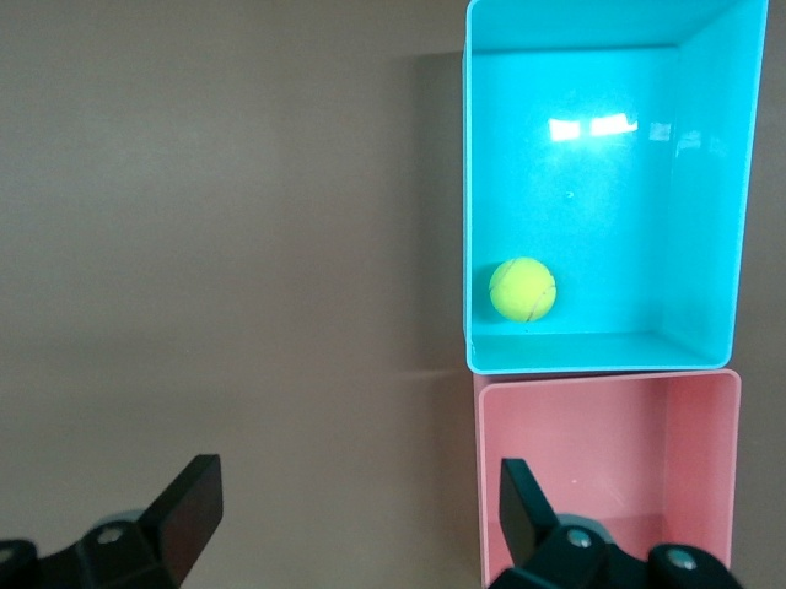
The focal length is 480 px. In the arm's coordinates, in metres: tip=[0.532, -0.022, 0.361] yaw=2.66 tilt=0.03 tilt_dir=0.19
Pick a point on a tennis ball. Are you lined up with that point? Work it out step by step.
Tennis ball: at (522, 288)
Where the gripper would land: (391, 306)
Offset right in the image ≈ 0.129 m
Offset up in the image ≈ 0.023 m
Image right, in the arm's axes = (cos(yaw), sin(yaw)) = (cos(2.66), sin(2.66)) = (-0.886, 0.463)
Image up, in the arm's axes = (-sin(yaw), cos(yaw)) = (-0.463, -0.886)
Move = offset right * image right + offset up * image up = 0.129 * (-0.886, 0.463) + 0.023 * (-0.463, -0.886) = (-0.125, 0.039) m
Target = tip + move = (0.532, -0.022) + (-0.125, 0.039) = (0.407, 0.017) m
Length of the move = sqrt((-0.125)^2 + 0.039^2) = 0.131 m
Lined up (within 0.02 m)? 0.131 >= 0.02, so no
